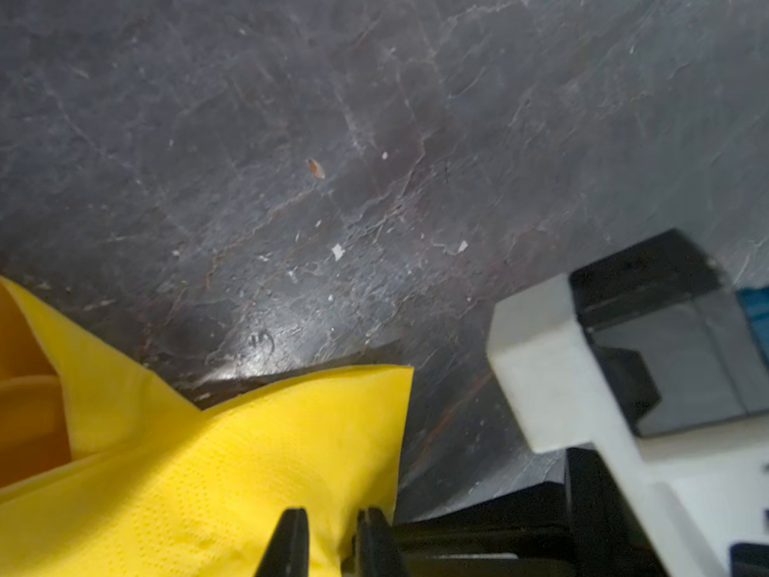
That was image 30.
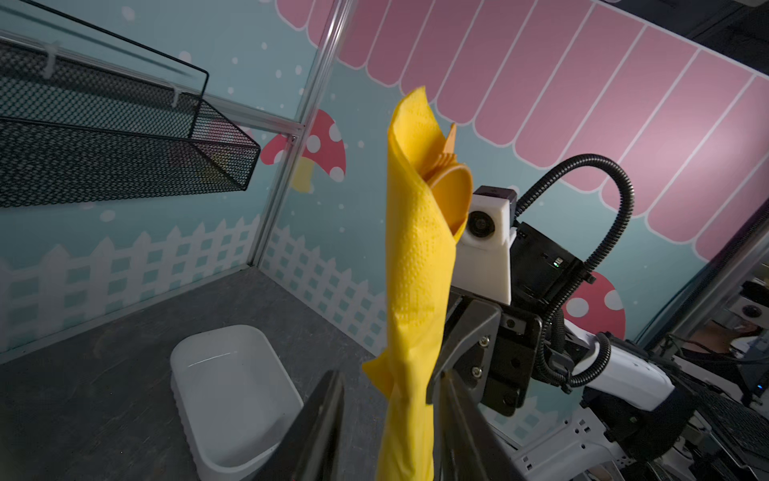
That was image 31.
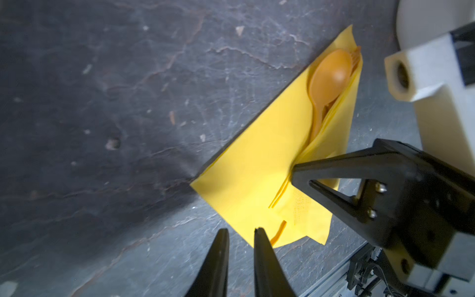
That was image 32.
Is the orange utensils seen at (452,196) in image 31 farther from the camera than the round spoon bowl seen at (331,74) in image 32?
No.
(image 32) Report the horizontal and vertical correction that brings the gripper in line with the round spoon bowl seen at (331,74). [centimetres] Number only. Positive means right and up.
8.1, 7.3
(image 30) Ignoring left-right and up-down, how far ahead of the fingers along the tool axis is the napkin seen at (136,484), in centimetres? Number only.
1.3
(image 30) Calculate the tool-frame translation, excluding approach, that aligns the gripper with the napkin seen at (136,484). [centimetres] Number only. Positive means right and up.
-4.7, 0.1
